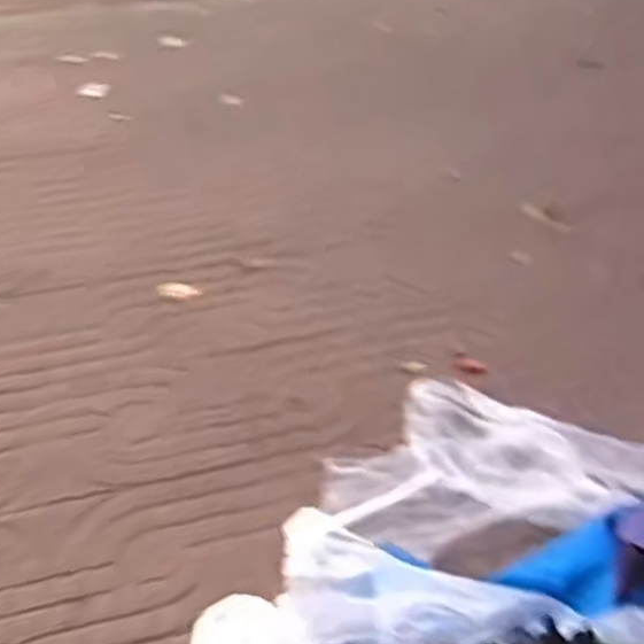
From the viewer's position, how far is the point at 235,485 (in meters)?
1.29

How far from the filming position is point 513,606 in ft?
3.25

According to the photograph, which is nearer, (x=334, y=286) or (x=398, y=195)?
(x=334, y=286)

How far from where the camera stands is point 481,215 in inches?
72.77

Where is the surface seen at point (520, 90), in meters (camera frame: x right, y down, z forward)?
(0.498, -0.576, 2.194)

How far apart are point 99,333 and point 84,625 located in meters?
0.65

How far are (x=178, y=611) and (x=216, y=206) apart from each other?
3.697ft

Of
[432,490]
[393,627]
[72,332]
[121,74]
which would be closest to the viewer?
[393,627]

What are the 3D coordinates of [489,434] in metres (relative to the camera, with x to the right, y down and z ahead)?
(0.242, 0.161, 1.252)

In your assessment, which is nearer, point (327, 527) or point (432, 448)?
point (327, 527)

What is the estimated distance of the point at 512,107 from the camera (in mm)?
2236

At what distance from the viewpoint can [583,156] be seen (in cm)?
210.8

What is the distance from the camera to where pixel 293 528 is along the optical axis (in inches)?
42.83

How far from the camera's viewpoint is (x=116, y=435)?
1363mm

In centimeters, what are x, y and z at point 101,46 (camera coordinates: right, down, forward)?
(-61.2, -78.5, 272.3)

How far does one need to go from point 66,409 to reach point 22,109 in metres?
1.15

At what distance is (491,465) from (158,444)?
487 mm

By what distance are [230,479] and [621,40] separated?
1.27m

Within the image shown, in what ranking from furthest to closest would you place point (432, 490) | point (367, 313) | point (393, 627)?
point (367, 313)
point (432, 490)
point (393, 627)

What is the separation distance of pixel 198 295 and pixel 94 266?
278mm

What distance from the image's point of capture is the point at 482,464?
125.4cm

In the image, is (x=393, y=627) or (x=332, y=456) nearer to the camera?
(x=393, y=627)

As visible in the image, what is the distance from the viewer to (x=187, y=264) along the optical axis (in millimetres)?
1702
